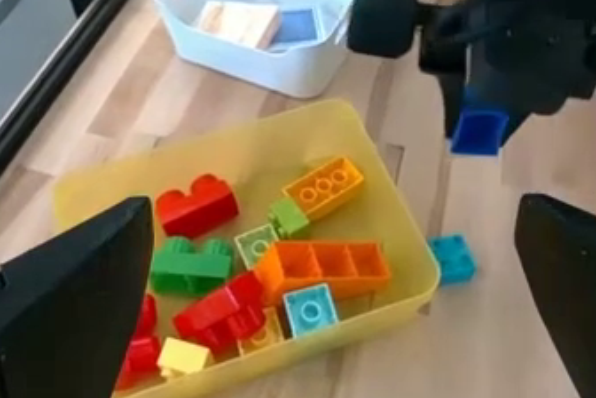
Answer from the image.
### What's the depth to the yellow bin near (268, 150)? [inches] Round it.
20

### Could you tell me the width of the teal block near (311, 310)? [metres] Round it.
0.03

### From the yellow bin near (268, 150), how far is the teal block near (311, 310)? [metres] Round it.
0.16

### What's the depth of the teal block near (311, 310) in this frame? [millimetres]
402

